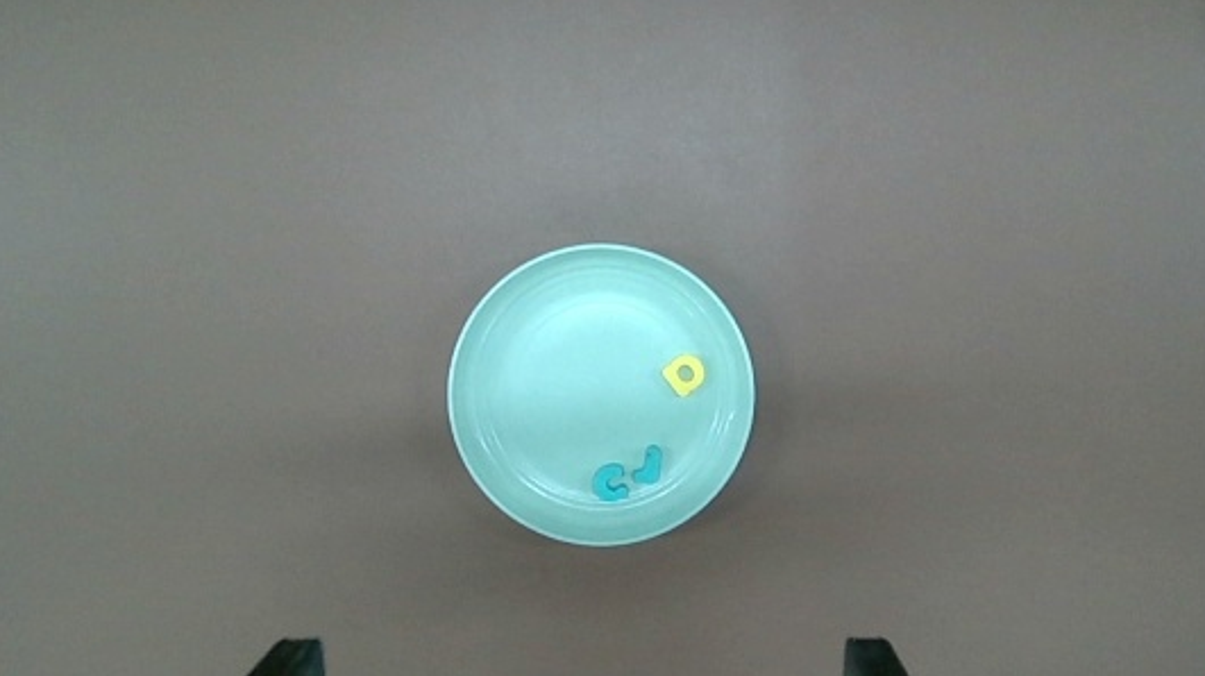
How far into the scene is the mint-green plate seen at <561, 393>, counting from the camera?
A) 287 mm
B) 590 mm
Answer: B
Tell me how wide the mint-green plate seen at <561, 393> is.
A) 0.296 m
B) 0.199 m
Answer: B
